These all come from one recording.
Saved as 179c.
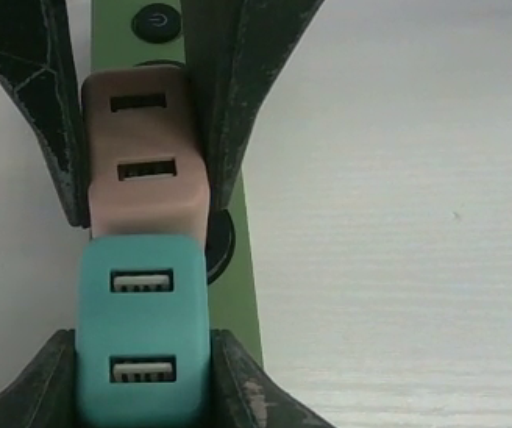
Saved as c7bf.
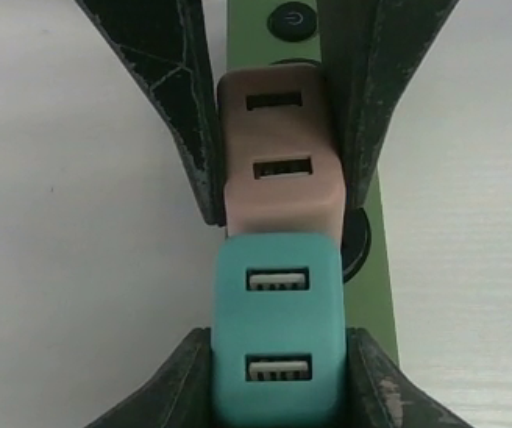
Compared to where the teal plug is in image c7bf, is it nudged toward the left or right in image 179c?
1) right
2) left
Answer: 2)
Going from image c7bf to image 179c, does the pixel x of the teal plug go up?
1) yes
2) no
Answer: 2)
